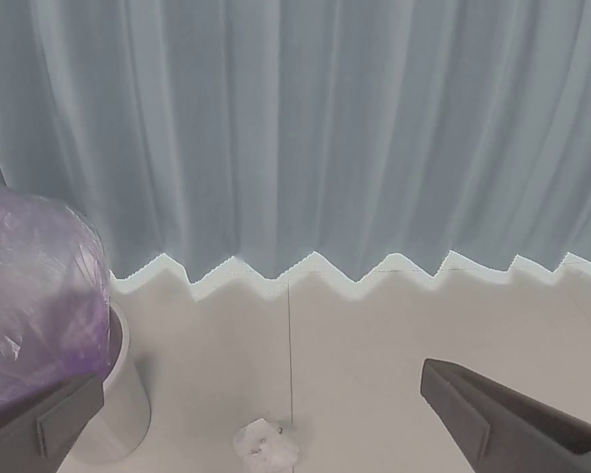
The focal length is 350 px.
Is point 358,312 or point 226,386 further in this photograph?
point 358,312

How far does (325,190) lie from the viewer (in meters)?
0.760

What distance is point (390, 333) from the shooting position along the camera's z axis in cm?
73.0

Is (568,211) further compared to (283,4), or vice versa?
(568,211)

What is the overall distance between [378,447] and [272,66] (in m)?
0.663

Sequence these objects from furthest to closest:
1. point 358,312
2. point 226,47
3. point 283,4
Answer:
point 358,312, point 226,47, point 283,4

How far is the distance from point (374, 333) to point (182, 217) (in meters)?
0.473

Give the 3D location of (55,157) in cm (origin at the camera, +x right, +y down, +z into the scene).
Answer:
(-54.4, -17.3, 66.1)

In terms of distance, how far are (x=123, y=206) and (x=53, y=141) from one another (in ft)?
0.725

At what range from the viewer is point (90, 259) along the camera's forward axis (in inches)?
17.07

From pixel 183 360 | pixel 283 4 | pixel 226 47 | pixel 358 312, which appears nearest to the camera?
pixel 283 4

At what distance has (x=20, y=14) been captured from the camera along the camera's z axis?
1.520 ft

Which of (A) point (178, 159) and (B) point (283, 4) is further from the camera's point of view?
(A) point (178, 159)

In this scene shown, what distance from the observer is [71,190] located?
72.8cm

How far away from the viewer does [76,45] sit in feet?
1.564

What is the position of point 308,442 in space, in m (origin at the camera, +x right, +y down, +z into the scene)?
(0.026, 0.353, 0.551)

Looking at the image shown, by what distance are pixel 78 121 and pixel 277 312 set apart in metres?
0.569

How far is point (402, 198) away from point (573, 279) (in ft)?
1.986

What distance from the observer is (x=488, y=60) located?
53.9 cm

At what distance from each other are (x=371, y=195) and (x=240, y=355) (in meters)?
0.413

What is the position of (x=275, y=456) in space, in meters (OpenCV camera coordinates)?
(-0.026, 0.347, 0.498)

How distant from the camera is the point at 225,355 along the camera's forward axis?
2.209 ft

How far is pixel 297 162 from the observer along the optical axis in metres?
0.678
